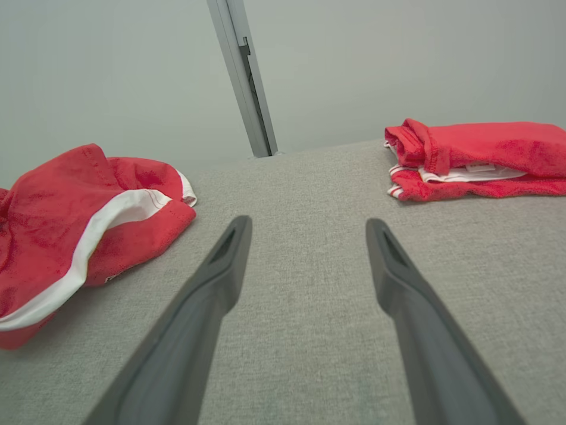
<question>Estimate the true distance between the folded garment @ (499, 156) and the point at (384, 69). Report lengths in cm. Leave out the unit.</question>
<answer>45.1</answer>
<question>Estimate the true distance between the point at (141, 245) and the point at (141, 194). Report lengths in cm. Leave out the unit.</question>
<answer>4.6</answer>
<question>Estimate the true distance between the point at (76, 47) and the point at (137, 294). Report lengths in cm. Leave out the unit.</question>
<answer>65.5</answer>
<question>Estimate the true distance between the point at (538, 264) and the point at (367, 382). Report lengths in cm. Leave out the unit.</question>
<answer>14.4</answer>
